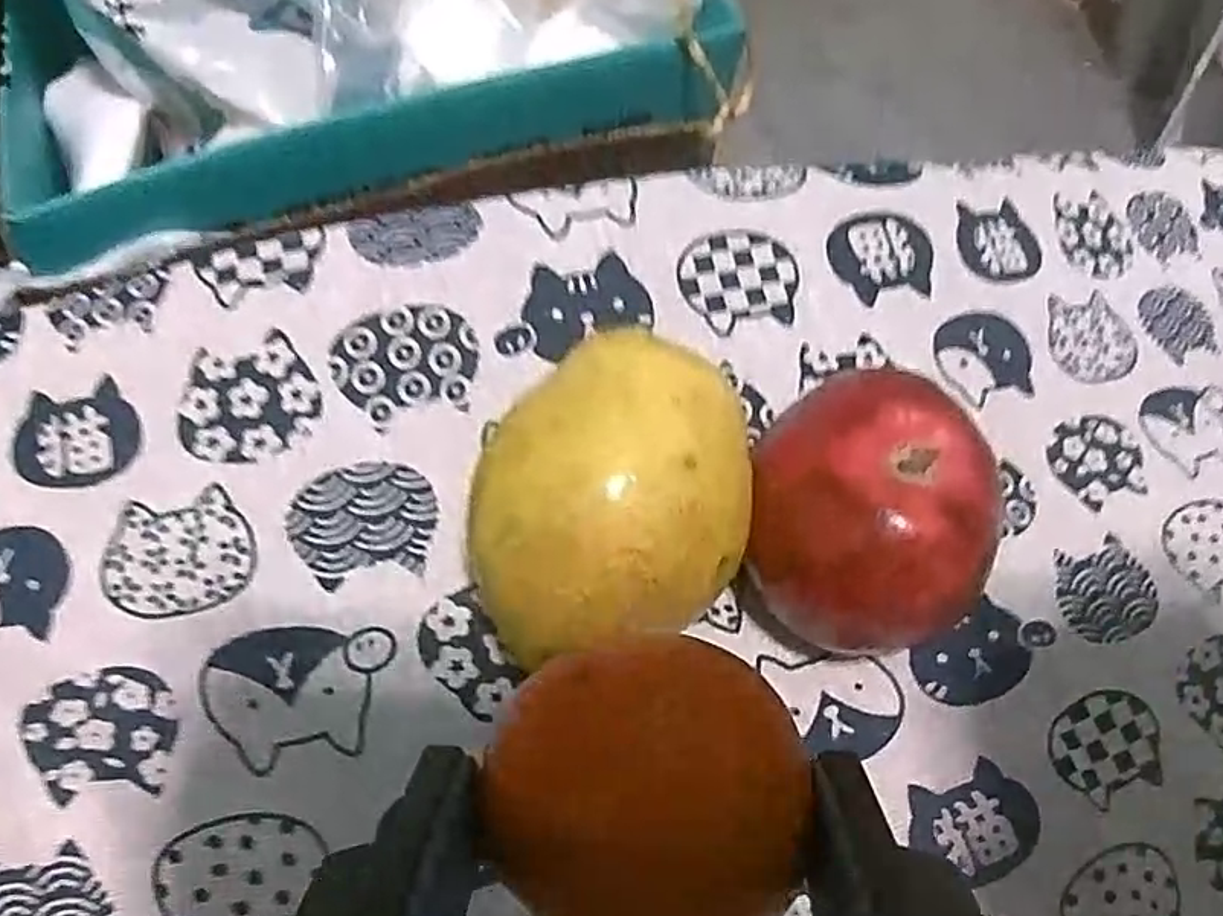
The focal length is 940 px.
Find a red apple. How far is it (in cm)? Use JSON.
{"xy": [879, 508], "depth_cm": 20.6}
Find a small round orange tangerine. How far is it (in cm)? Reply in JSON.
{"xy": [645, 793], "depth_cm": 10.3}
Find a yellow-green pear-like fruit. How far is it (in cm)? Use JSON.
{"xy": [606, 502], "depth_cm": 19.7}
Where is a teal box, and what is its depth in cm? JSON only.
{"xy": [366, 140], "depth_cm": 35.8}
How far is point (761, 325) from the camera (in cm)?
29.0
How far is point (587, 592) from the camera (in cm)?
19.9
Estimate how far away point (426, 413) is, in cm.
25.7
